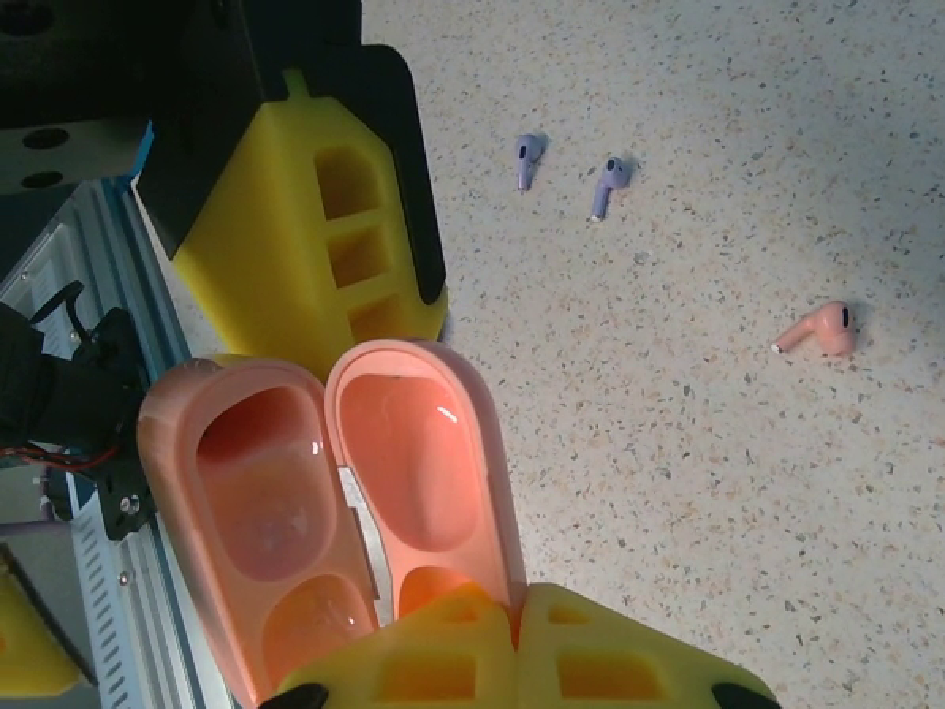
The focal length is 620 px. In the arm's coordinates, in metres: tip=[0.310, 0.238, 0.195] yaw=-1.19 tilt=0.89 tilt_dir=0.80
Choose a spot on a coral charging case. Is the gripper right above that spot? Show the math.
Coral charging case: at (244, 439)
Where the gripper would land: (724, 601)
Offset right in the picture ≈ -0.034 m
Offset up in the picture ≈ 0.026 m
Picture right, in the arm's axes = (cos(yaw), sin(yaw)) = (cos(-1.19), sin(-1.19)) = (0.372, -0.928)
Picture up, in the arm's axes = (-sin(yaw), cos(yaw)) = (0.928, 0.372)
Move = offset right × picture right + offset up × picture up = -0.034 × (0.372, -0.928) + 0.026 × (0.928, 0.372) = (0.011, 0.041) m
Target = tip + move = (0.310, 0.238) + (0.011, 0.041) = (0.321, 0.279) m
Distance to move = √(0.011² + 0.041²) = 0.042 m
Lined up (within 0.02 m)? 0.042 ≥ 0.02, so no
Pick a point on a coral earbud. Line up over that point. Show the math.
Coral earbud: at (831, 325)
Where the gripper would land: (724, 601)
Offset right in the picture ≈ 0.056 m
Offset up in the picture ≈ 0.104 m
Picture right, in the arm's axes = (cos(yaw), sin(yaw)) = (cos(-1.19), sin(-1.19)) = (0.372, -0.928)
Picture up, in the arm's axes = (-sin(yaw), cos(yaw)) = (0.928, 0.372)
Move = offset right × picture right + offset up × picture up = 0.056 × (0.372, -0.928) + 0.104 × (0.928, 0.372) = (0.117, -0.013) m
Target = tip + move = (0.310, 0.238) + (0.117, -0.013) = (0.427, 0.225) m
Distance to move = √(0.117² + (-0.013)²) = 0.118 m
Lined up already (within 0.02 m)? 0.118 ≥ 0.02, so no
